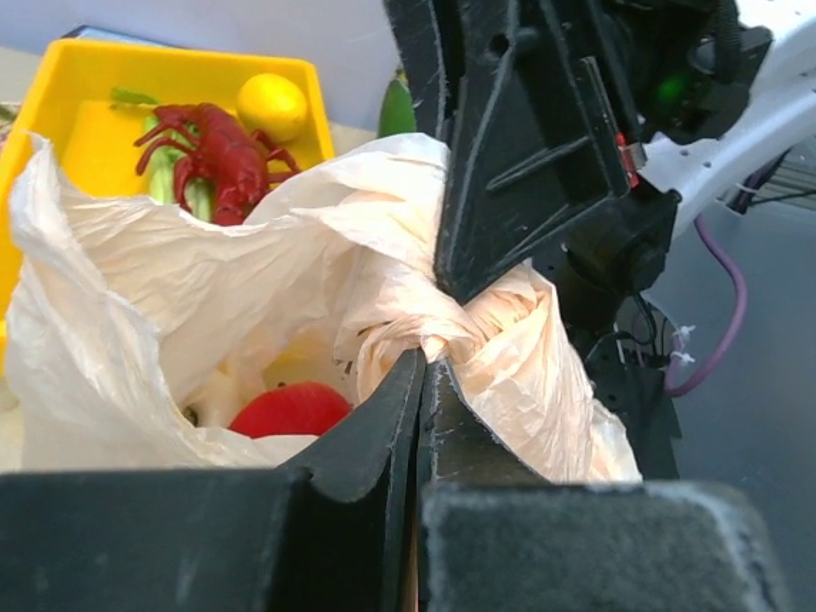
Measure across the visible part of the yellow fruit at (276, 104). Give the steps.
True size ≈ 6.0 cm
Opposite edges: (262, 130), (290, 80)
Apparent size = √((290 − 262)² + (130 − 80)²) = 57 px
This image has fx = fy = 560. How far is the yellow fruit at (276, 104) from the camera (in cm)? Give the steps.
Depth = focal length × true size / apparent size = 560 × 6.0 / 57 = 58.9 cm
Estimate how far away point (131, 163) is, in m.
0.517
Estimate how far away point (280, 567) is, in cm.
3.7
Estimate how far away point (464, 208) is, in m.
0.154
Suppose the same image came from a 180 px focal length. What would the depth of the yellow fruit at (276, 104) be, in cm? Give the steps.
Depth = focal length × true size / apparent size = 180 × 6.0 / 57 = 18.9 cm
